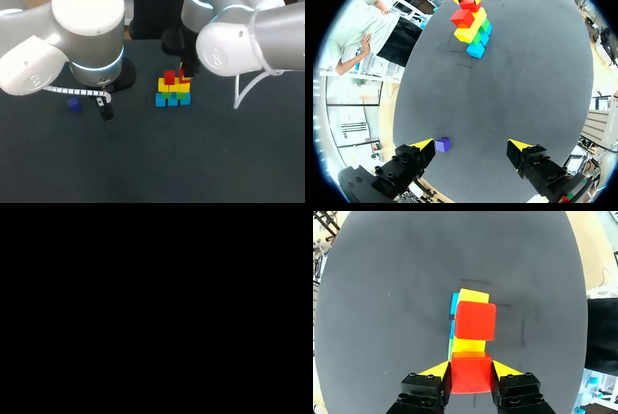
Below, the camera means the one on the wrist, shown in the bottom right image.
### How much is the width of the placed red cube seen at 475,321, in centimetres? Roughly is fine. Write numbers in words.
Three centimetres.

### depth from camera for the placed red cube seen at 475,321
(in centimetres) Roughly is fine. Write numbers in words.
Eleven centimetres.

